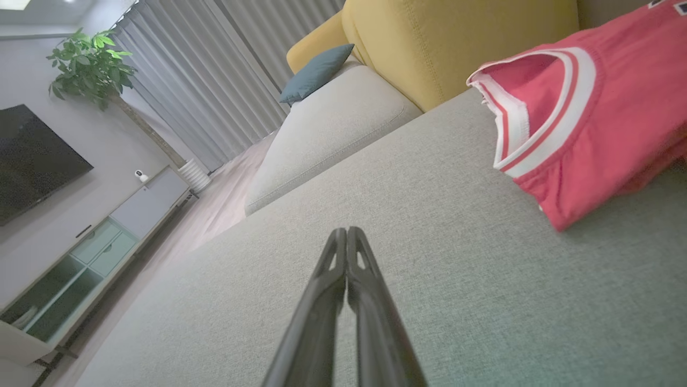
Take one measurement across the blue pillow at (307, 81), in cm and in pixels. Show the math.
True size ≈ 55.1 cm
Opposite edges: (285, 102), (348, 44)
Apparent size = √((348 − 285)² + (102 − 44)²) = 86 px
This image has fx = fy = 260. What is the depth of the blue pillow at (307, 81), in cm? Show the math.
Depth = focal length × true size / apparent size = 260 × 55.1 / 86 = 166.6 cm
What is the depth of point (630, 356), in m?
0.118
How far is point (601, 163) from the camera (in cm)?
15.1
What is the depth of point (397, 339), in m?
0.060
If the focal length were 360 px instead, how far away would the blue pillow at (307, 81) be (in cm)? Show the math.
Depth = focal length × true size / apparent size = 360 × 55.1 / 86 = 230.7 cm
